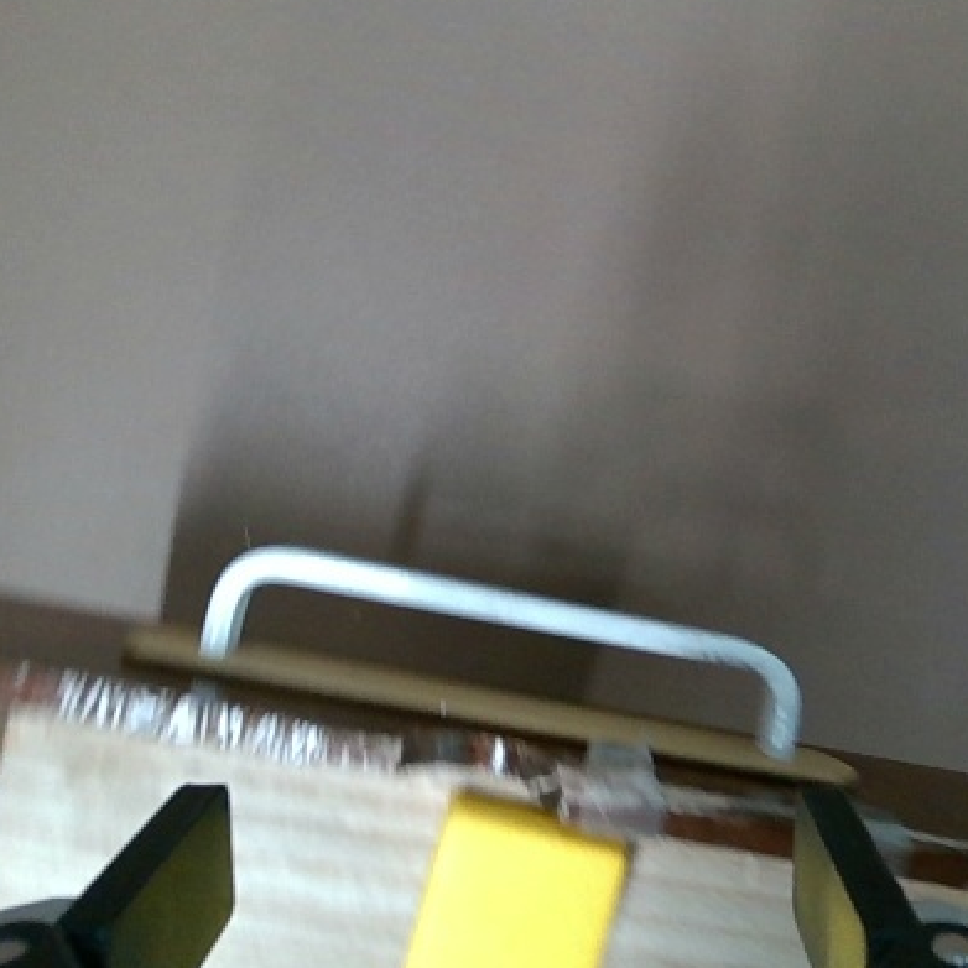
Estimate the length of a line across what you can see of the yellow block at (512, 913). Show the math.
Actual size ≈ 5.1 cm
Edges: (424, 889), (607, 940)
Size in pixels = √((607 − 424)² + (940 − 889)²) = 190 px
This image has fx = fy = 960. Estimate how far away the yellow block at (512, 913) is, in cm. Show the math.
Depth = focal length × actual size ÷ size in pixels = 960 × 5.1 ÷ 190 = 25.8 cm
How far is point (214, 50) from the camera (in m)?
0.387
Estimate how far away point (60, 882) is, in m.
0.290
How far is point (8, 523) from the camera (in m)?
0.396
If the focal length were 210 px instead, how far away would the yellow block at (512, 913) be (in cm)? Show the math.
Depth = focal length × actual size ÷ size in pixels = 210 × 5.1 ÷ 190 = 5.6 cm
